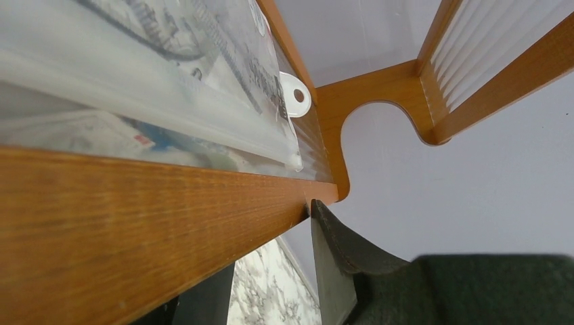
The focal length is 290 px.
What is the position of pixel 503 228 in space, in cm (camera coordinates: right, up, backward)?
(43.8, -12.8, -59.3)

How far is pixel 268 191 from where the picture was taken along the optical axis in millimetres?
107

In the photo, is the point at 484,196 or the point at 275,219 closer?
the point at 275,219

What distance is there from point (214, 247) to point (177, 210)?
1.5cm

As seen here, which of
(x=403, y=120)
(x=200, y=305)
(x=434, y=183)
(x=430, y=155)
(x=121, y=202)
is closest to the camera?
(x=121, y=202)

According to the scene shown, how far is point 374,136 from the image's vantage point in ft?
1.490

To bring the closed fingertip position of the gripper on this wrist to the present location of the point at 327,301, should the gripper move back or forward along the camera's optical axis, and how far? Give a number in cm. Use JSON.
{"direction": "back", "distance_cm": 6.4}

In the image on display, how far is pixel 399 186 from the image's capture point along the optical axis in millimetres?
524

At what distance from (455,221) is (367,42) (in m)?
0.419

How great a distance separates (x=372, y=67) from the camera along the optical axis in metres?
0.380

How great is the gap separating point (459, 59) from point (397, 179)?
0.269 m

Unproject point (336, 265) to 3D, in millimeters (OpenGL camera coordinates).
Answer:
(11, -24, -71)

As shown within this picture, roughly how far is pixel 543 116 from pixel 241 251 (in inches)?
20.17

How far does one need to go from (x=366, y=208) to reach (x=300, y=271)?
0.852ft

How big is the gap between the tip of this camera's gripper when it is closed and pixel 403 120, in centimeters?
34.4

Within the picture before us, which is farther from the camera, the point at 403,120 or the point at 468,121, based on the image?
the point at 403,120

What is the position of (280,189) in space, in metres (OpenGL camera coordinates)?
(-0.004, -0.010, -0.123)

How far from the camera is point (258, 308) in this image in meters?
0.443

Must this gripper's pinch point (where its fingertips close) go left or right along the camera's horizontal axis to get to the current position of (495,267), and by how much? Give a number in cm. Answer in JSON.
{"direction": "right", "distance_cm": 3.1}

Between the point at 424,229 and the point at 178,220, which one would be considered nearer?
the point at 178,220

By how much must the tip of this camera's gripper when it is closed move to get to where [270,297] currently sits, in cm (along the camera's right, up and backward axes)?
(-2.6, -20.4, -34.5)

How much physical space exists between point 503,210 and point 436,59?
401 mm

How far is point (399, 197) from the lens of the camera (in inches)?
21.44

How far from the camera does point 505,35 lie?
0.725 ft

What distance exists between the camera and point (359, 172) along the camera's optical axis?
50.7 cm

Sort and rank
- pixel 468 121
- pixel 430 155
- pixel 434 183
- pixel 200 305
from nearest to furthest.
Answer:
pixel 200 305 < pixel 468 121 < pixel 430 155 < pixel 434 183

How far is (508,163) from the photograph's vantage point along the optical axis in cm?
47.7
